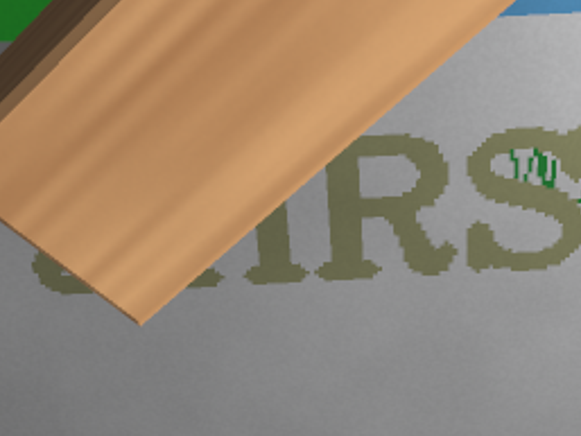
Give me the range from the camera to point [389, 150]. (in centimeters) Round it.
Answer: 19 centimetres
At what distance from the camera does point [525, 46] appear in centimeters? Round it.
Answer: 18 centimetres
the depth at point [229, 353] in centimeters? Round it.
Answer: 21 centimetres
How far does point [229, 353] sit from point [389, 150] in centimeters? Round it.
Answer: 5 centimetres
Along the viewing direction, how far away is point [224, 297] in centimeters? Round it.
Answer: 21 centimetres
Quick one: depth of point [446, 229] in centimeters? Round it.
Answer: 20 centimetres
